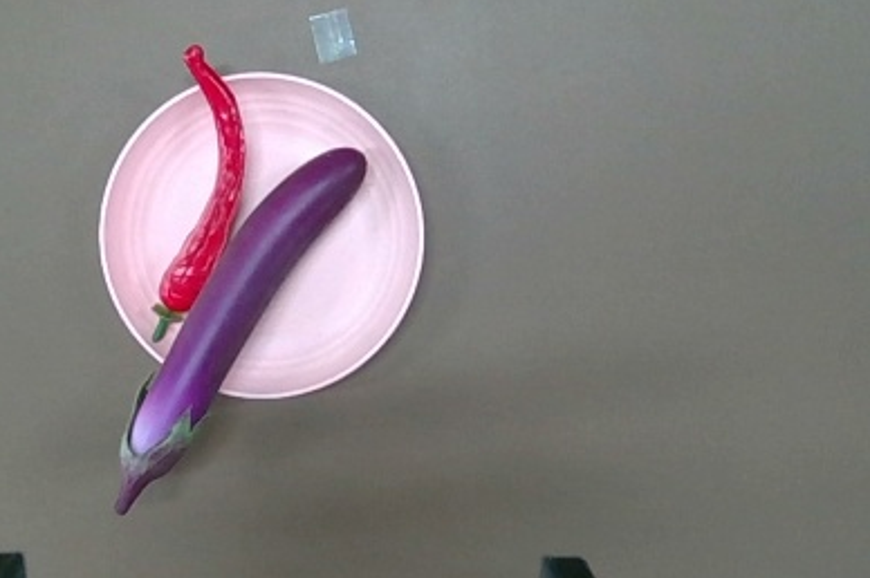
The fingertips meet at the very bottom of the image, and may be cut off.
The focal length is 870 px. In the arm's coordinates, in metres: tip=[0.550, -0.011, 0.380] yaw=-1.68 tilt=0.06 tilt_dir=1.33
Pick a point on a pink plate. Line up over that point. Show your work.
Pink plate: at (337, 310)
Where the gripper would land: (361, 300)
Offset right in the image ≈ -0.014 m
Offset up in the image ≈ -0.006 m
Image right, in the arm's axes = (cos(yaw), sin(yaw)) = (cos(-1.68), sin(-1.68)) = (-0.109, -0.994)
Image up, in the arm's axes = (-sin(yaw), cos(yaw)) = (0.994, -0.109)
Move = offset right × image right + offset up × image up = -0.014 × (-0.109, -0.994) + (-0.006) × (0.994, -0.109) = (-0.004, 0.015) m
New position = tip + move = (0.550, -0.011) + (-0.004, 0.015) = (0.546, 0.004) m
Distance to move = √((-0.004)² + 0.015²) = 0.016 m
Lined up before moving (within 0.02 m)? 0.016 < 0.02, so yes
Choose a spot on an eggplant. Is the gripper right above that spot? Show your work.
Eggplant: at (306, 202)
Where the gripper would land: (361, 300)
Offset right in the image ≈ -0.030 m
Offset up in the image ≈ 0.061 m
Image right, in the arm's axes = (cos(yaw), sin(yaw)) = (cos(-1.68), sin(-1.68)) = (-0.109, -0.994)
Image up, in the arm's axes = (-sin(yaw), cos(yaw)) = (0.994, -0.109)
Move = offset right × image right + offset up × image up = -0.030 × (-0.109, -0.994) + 0.061 × (0.994, -0.109) = (0.064, 0.023) m
New position = tip + move = (0.550, -0.011) + (0.064, 0.023) = (0.614, 0.012) m
Distance to move = √(0.064² + 0.023²) = 0.068 m
Lined up (within 0.02 m)? 0.068 ≥ 0.02, so no
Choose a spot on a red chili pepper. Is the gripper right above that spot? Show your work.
Red chili pepper: at (182, 283)
Where the gripper would land: (361, 300)
Offset right in the image ≈ -0.108 m
Offset up in the image ≈ 0.013 m
Image right, in the arm's axes = (cos(yaw), sin(yaw)) = (cos(-1.68), sin(-1.68)) = (-0.109, -0.994)
Image up, in the arm's axes = (-sin(yaw), cos(yaw)) = (0.994, -0.109)
Move = offset right × image right + offset up × image up = -0.108 × (-0.109, -0.994) + 0.013 × (0.994, -0.109) = (0.025, 0.106) m
New position = tip + move = (0.550, -0.011) + (0.025, 0.106) = (0.575, 0.095) m
Distance to move = √(0.025² + 0.106²) = 0.109 m
Lined up (within 0.02 m)? 0.109 ≥ 0.02, so no
